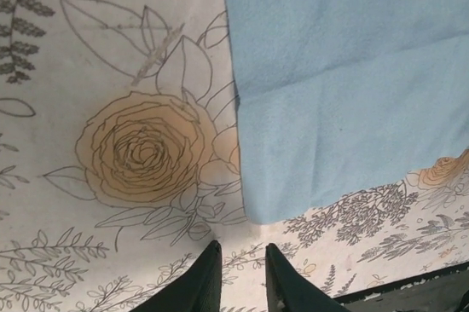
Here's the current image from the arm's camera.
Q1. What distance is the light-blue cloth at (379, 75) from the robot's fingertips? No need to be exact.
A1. 8 centimetres.

